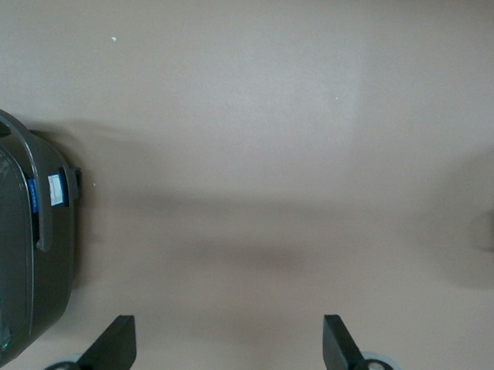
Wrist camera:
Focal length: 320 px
Query: Along the direction of approach, how far does the black rice cooker @ (16, 255) lie ahead of the tips?
(A) 14.9 centimeters (B) 8.6 centimeters (C) 25.8 centimeters
Result: (C) 25.8 centimeters
Query: Looking at the image, how far left or right of the fingertips is the black rice cooker @ (16, 255)?
(A) 30.3 centimeters right (B) 30.3 centimeters left
Result: (B) 30.3 centimeters left
